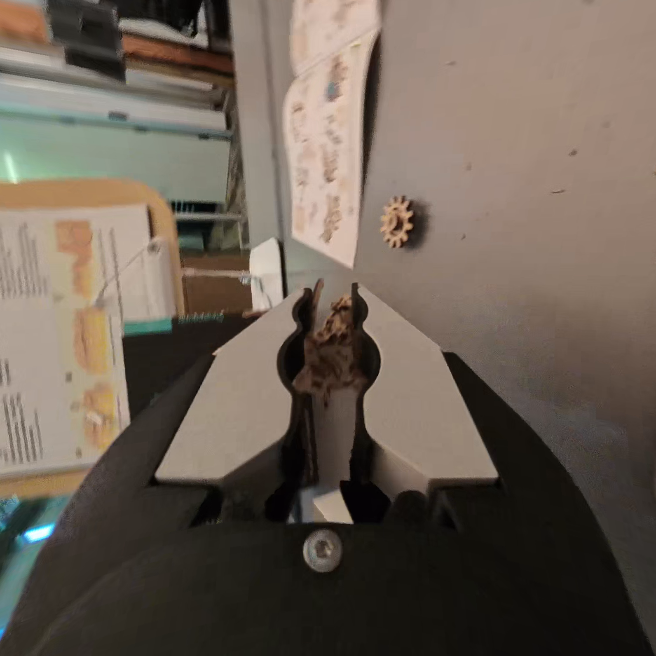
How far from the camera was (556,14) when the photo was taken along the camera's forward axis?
0.112 m

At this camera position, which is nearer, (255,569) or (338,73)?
(255,569)

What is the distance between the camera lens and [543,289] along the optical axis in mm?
129

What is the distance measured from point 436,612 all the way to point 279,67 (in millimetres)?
447

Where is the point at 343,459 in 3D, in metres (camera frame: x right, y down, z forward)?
(0.015, 0.122, 0.313)

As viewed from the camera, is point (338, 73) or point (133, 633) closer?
point (133, 633)

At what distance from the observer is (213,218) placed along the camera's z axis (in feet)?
12.298

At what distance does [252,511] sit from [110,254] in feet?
1.238

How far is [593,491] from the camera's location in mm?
122

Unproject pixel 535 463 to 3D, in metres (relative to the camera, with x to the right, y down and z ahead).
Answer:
(0.041, 0.027, 0.066)

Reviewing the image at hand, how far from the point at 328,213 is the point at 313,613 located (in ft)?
0.907

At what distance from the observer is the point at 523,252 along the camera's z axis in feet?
0.441

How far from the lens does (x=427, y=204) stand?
17.9 cm

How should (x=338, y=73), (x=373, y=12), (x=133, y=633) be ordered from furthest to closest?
(x=338, y=73) → (x=373, y=12) → (x=133, y=633)

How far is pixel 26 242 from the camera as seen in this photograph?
1.126 ft

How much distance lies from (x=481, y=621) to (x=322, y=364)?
0.169 metres

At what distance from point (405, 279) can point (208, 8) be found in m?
2.668

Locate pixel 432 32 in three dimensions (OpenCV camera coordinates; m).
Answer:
(0.052, -0.149, 0.162)

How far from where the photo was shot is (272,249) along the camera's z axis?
1.421 feet

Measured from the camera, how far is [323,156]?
270 mm

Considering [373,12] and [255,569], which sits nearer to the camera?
[255,569]

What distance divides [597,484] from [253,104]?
1.765ft

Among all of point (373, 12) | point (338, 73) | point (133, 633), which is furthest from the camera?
point (338, 73)
